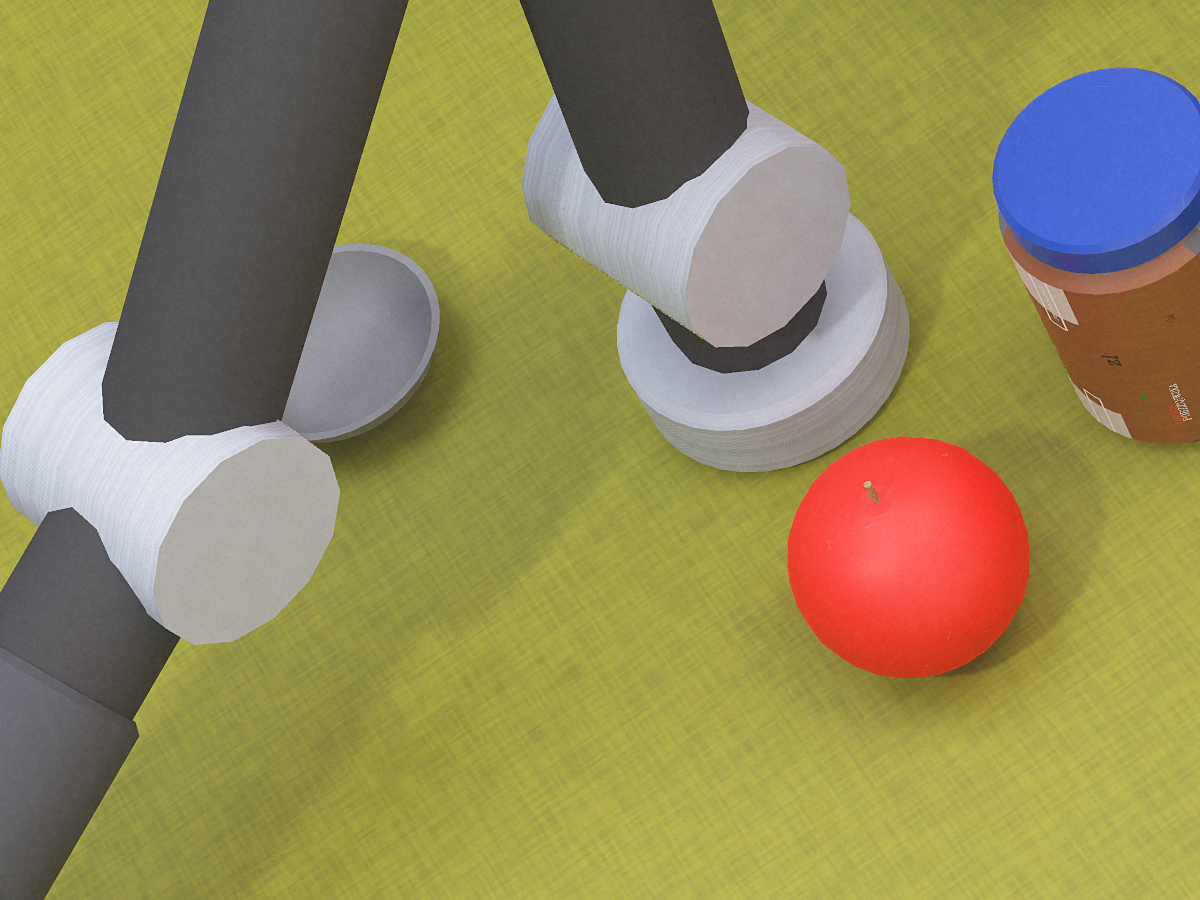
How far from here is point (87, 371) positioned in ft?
4.820

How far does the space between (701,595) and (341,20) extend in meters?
0.295

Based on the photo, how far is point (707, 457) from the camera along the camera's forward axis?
1.605 m

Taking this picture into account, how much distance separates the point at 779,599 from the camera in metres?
1.578

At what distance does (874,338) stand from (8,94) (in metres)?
0.408

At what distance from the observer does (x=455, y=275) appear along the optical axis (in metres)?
1.697

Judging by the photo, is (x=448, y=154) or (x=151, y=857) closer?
(x=151, y=857)

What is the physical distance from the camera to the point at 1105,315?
1.490m

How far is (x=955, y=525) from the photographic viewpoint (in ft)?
4.893

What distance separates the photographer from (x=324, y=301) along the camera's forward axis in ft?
5.571

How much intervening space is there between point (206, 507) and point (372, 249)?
10.44 inches

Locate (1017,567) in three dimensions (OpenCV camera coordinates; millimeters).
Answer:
(132, 37, 1506)

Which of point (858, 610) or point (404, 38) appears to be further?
point (404, 38)

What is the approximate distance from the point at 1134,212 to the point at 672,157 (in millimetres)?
146

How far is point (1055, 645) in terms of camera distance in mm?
1533

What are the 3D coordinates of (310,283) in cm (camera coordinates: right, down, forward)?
(-8.7, -5.0, 143.1)

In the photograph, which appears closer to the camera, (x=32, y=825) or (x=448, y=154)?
(x=32, y=825)
